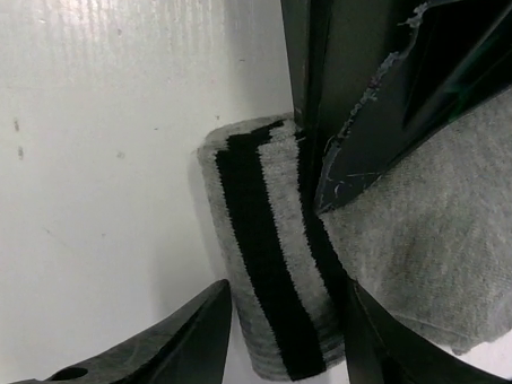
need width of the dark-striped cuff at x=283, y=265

32 millimetres

